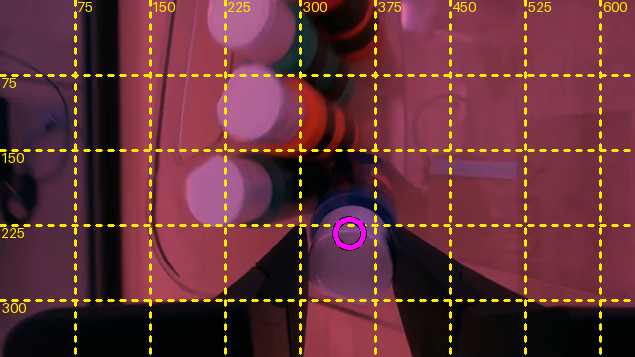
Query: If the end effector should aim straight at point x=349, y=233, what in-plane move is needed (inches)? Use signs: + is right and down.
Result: [-0.1, -0.5]
